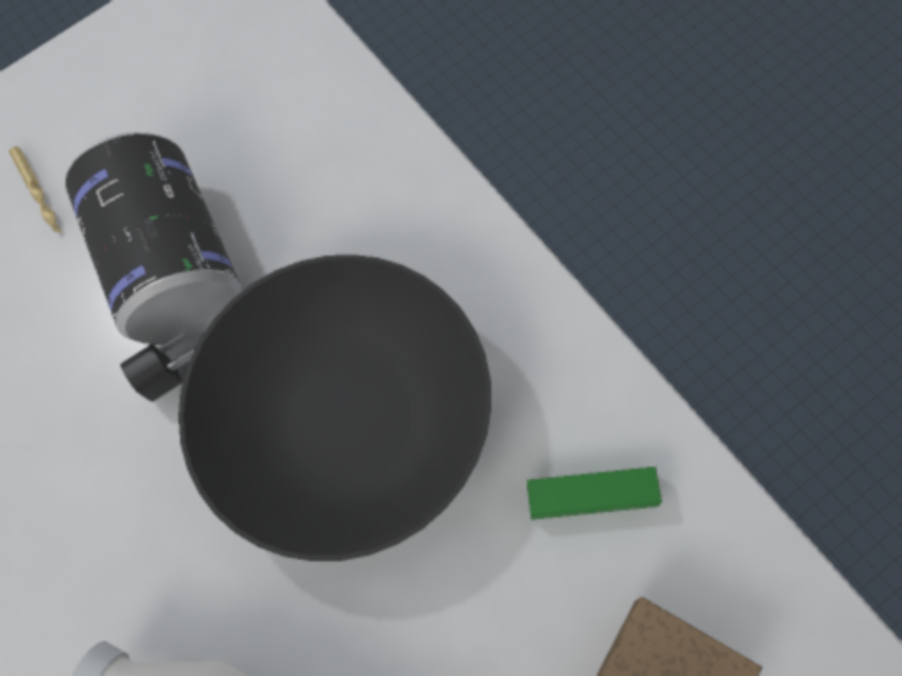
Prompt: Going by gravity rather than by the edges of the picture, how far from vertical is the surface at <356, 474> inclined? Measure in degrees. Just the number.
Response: 88

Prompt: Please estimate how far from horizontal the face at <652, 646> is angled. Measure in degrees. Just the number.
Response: 0

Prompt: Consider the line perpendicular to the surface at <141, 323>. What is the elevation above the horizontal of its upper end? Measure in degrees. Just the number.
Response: 0

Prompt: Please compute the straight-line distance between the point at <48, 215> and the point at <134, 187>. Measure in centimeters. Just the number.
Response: 11.5

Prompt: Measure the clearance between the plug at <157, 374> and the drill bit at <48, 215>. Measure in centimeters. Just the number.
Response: 12.1

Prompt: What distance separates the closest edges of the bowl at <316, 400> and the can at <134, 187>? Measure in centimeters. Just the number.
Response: 1.0

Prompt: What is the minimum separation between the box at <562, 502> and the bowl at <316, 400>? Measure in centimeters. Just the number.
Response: 3.5

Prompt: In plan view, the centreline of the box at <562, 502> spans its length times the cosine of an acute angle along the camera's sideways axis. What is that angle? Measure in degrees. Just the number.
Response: 5

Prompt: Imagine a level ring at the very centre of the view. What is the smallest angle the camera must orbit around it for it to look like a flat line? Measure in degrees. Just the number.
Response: 70

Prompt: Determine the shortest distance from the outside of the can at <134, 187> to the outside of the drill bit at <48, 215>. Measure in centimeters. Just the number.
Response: 3.3

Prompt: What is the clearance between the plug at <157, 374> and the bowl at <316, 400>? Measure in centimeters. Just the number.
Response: 2.0

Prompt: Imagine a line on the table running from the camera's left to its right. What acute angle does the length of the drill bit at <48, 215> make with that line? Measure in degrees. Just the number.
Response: 57

